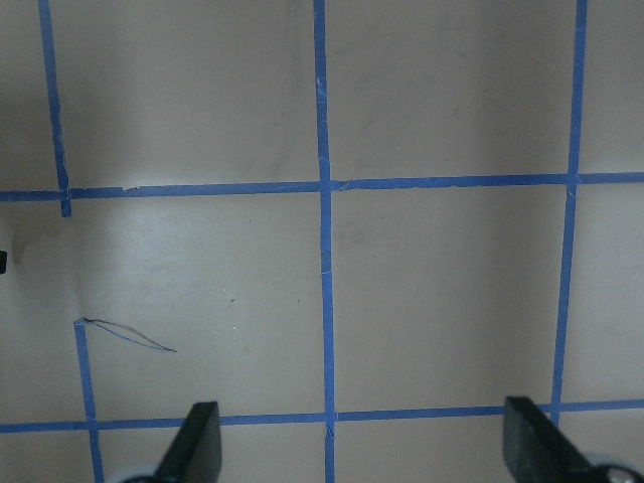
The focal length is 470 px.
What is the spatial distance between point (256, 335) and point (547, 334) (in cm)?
29.9

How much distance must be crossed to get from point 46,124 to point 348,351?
360 mm

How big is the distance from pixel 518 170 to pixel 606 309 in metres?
0.17

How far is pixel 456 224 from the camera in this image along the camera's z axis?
0.46m

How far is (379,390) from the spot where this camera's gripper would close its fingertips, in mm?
344

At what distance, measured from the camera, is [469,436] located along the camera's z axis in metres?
0.50

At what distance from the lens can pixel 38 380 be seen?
0.47 metres

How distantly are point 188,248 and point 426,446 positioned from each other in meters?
0.32

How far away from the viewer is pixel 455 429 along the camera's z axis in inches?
19.58

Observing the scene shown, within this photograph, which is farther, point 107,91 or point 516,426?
point 107,91

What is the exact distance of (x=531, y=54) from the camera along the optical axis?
0.43 metres

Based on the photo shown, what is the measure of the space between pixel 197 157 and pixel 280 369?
22.6 cm

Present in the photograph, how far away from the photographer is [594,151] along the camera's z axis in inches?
17.62

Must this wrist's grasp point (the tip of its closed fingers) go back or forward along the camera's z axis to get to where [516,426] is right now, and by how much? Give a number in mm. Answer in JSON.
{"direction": "back", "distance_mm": 26}

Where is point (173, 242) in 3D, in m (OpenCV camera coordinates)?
(-0.145, 0.000, 0.452)

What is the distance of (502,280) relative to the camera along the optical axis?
469 mm

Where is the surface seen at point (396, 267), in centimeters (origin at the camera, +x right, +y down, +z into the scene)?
(7.2, 2.5, 46.3)

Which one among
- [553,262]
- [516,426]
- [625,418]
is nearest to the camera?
[516,426]

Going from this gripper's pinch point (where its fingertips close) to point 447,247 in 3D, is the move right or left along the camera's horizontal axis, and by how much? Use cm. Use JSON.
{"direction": "right", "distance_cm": 10.9}

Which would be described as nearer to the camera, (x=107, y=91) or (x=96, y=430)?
(x=107, y=91)

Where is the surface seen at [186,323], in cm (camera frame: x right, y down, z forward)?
(-13.7, 8.2, 46.8)

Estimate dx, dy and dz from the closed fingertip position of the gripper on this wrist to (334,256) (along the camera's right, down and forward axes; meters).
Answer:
(-0.001, -0.043, 0.299)

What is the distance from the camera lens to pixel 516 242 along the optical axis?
0.46m

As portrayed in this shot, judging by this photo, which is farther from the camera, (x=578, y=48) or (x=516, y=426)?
(x=578, y=48)

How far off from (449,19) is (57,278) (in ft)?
1.45

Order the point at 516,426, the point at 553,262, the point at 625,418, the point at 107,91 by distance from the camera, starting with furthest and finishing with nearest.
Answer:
1. the point at 625,418
2. the point at 553,262
3. the point at 107,91
4. the point at 516,426

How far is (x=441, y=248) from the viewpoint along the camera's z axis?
18.14 inches
